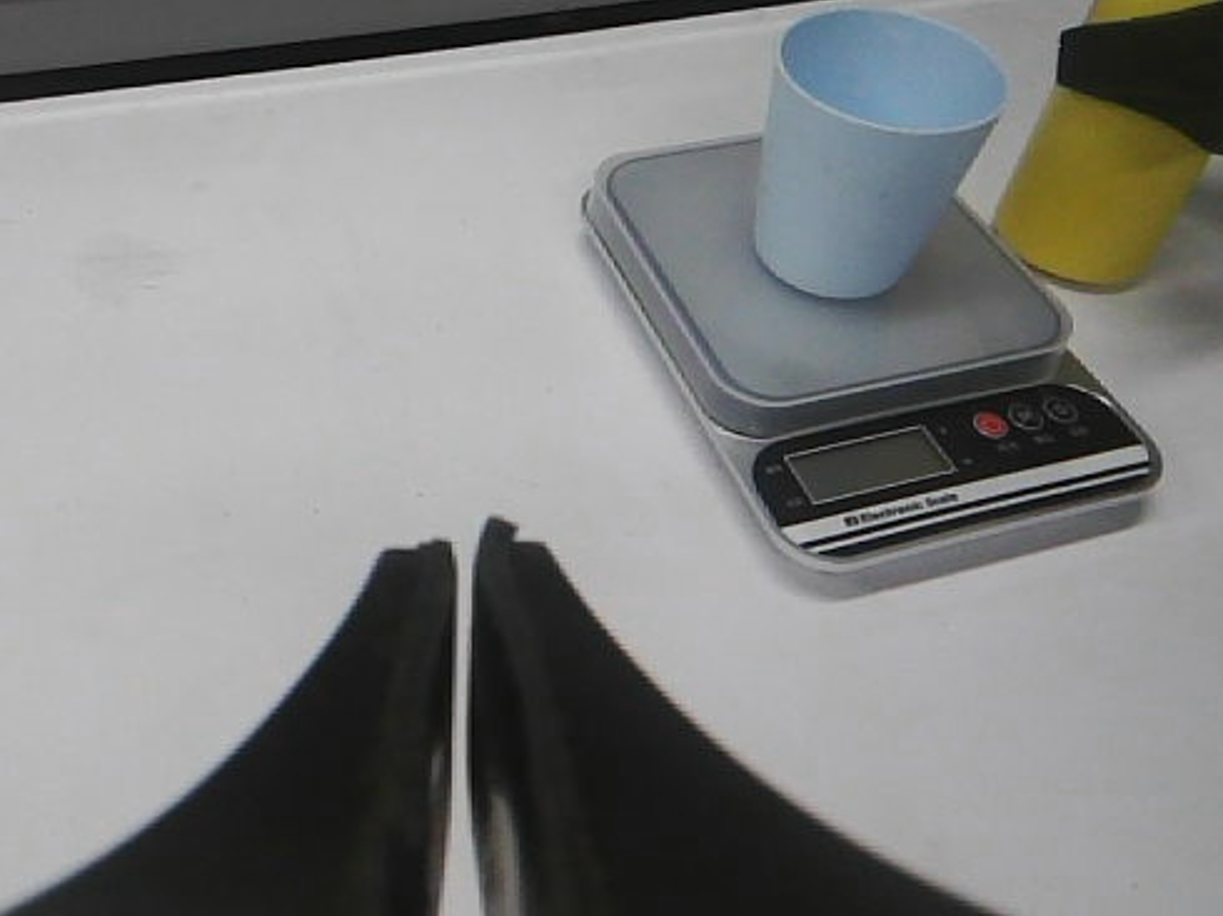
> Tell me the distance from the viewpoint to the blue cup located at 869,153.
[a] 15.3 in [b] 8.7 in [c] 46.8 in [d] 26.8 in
a
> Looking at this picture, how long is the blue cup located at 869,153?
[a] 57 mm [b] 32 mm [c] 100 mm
c
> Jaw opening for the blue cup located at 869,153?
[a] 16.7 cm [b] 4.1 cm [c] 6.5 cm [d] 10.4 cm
c
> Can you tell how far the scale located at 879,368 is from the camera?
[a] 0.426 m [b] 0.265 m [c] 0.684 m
a
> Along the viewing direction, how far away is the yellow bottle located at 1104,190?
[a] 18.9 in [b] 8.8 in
a
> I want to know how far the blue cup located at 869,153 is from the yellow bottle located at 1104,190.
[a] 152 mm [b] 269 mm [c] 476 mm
a
